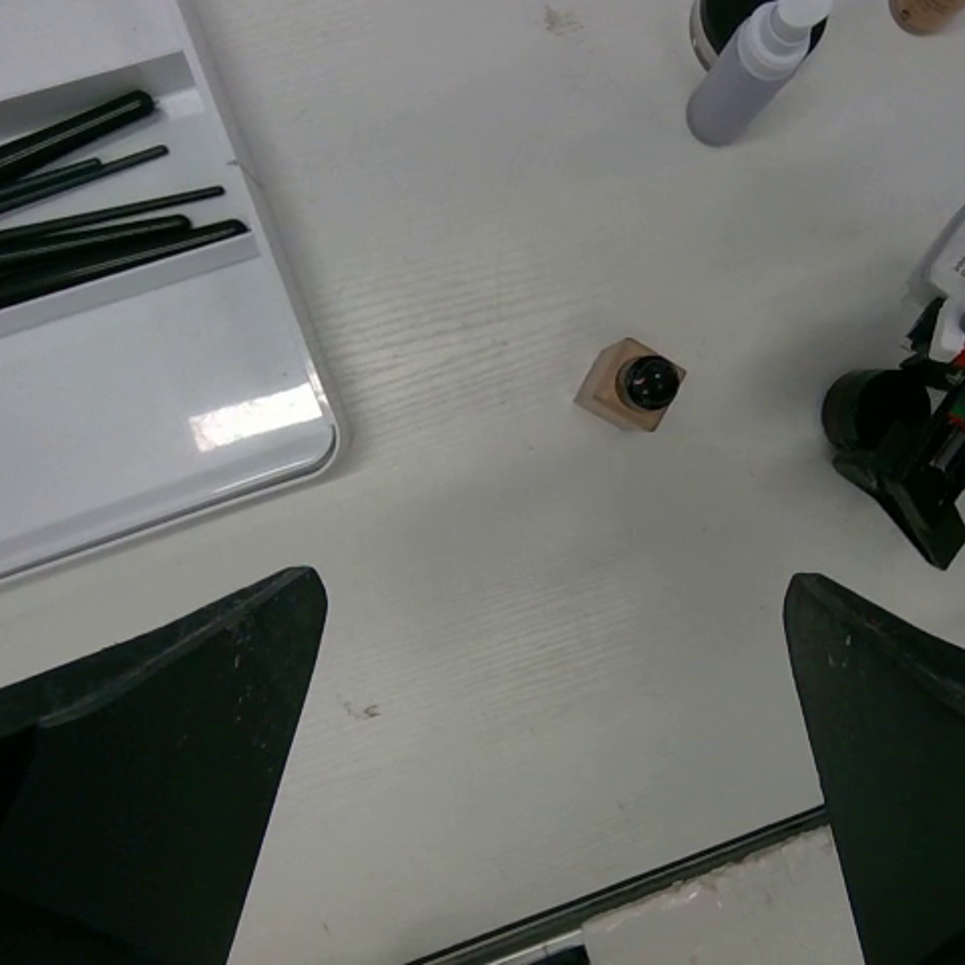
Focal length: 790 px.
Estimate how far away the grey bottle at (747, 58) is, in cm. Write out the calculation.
Real size ~ 2.9 cm
Edge pixels: (727, 44), (783, 83)
Size in the image = sqrt((783 - 727)**2 + (83 - 44)**2) = 68 px
Depth = focal length * real size / size in the image = 790 * 2.9 / 68 = 33.7 cm
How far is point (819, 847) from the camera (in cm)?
44.3
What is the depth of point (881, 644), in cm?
10.4
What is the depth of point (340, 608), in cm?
39.1
